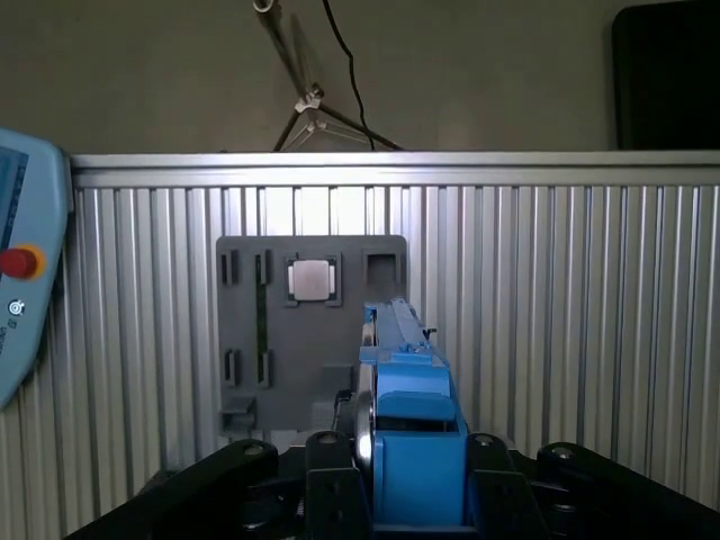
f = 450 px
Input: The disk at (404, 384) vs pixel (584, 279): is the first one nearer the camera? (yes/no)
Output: yes
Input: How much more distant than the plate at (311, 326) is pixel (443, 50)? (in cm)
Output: about 78.7 cm
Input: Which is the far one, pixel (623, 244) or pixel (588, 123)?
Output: pixel (588, 123)
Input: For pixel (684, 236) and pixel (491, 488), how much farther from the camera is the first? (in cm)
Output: about 40.1 cm
